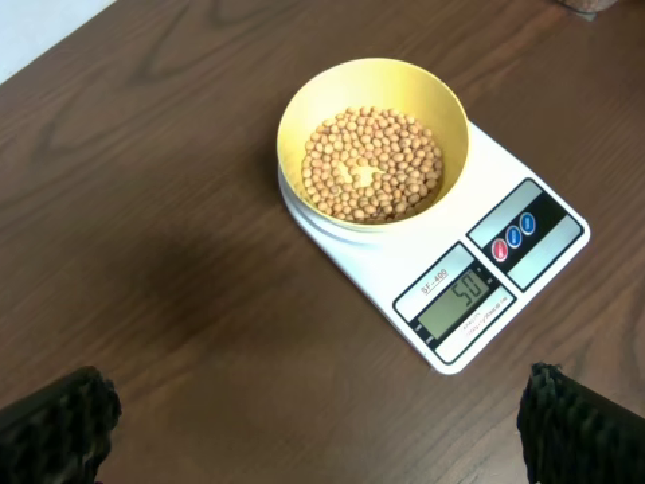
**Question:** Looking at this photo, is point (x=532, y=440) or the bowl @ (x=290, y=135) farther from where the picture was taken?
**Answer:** bowl @ (x=290, y=135)

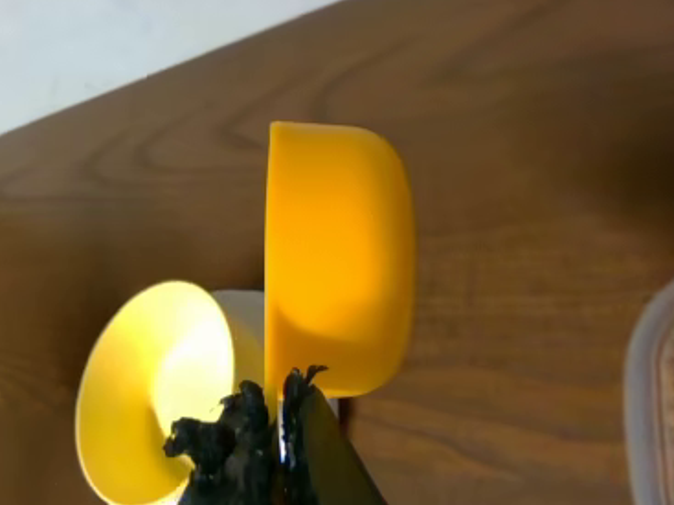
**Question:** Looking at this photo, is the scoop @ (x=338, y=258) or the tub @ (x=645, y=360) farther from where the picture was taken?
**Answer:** tub

